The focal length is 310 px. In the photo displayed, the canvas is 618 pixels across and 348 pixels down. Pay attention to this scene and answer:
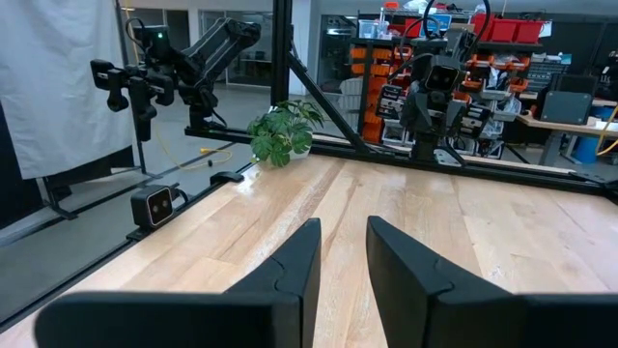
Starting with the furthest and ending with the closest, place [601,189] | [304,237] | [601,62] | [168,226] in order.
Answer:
[601,62], [601,189], [168,226], [304,237]

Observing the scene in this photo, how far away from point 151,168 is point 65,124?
0.83 meters

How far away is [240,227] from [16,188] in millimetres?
2498

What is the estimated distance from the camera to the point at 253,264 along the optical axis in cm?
38.9

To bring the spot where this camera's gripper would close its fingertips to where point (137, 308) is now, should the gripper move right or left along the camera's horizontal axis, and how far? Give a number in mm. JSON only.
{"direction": "left", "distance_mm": 31}

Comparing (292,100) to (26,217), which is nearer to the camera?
(292,100)

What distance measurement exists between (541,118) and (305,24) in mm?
3960

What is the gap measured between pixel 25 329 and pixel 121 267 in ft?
0.33

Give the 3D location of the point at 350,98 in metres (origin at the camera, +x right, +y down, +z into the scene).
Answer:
(0.461, -0.967, 3.887)

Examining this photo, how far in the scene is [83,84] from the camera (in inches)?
99.82

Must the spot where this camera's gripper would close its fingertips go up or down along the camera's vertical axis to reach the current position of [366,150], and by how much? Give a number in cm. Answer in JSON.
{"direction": "up", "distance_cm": 8.5}

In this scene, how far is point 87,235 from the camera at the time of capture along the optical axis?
6.881 ft

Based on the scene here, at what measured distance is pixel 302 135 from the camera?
733 millimetres

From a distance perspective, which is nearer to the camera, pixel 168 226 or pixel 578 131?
pixel 168 226

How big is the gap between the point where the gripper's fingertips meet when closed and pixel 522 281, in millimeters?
385

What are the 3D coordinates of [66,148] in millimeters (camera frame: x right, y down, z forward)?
(-1929, -215, 2414)

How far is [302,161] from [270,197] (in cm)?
22.0

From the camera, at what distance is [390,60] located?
3399 millimetres

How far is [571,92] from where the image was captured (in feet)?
7.37

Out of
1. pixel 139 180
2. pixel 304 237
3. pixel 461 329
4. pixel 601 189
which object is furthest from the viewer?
pixel 139 180

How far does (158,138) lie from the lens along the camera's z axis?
385.2 centimetres

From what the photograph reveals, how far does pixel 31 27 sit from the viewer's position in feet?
6.99

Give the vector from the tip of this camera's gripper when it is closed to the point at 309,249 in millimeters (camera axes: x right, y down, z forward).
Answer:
(-11, 0, -30)

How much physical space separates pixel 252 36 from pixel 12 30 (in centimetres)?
215.1

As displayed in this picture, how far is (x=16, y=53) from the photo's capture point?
2064 mm

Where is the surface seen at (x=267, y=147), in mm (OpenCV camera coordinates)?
(-103, -65, 715)

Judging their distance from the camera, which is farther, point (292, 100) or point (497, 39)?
point (497, 39)
